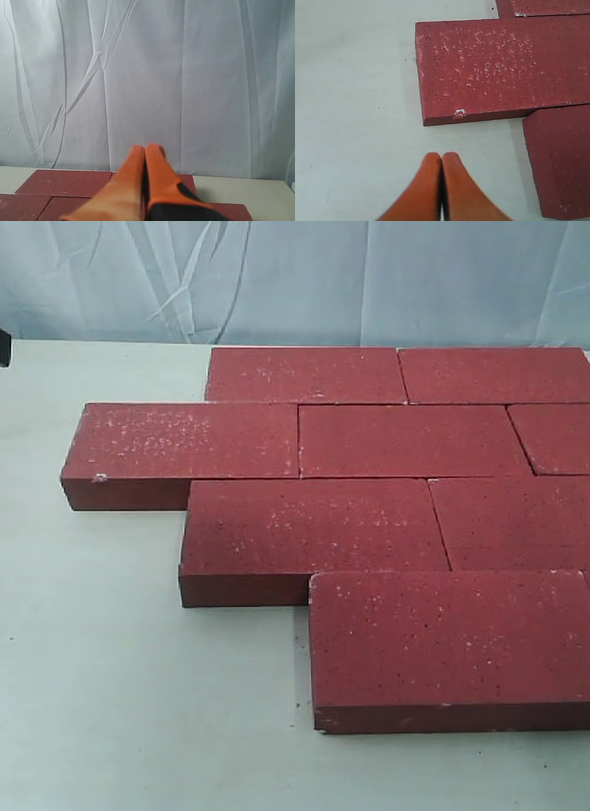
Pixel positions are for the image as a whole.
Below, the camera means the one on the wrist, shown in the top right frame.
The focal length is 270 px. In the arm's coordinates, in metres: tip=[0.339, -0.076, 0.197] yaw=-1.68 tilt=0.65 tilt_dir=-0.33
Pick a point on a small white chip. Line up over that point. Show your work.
Small white chip: pixel (459, 113)
Spot straight below the gripper: (411, 176)
Offset right in the picture: about 0.048 m
Offset up in the picture: about 0.067 m
Picture right, in the arm's axes = (cos(yaw), sin(yaw)) = (cos(-1.68), sin(-1.68)) = (-0.109, -0.994)
Picture up, in the arm's axes = (-sin(yaw), cos(yaw)) = (0.994, -0.109)
Move = offset right * picture right + offset up * picture up = 0.048 * (-0.109, -0.994) + 0.067 * (0.994, -0.109) = (0.061, -0.055) m
Target = tip + move = (0.339, -0.076) + (0.061, -0.055) = (0.400, -0.131) m
Length of the move = sqrt(0.061^2 + (-0.055)^2) = 0.082 m
Already lined up (within 0.02 m)? 0.082 >= 0.02, so no
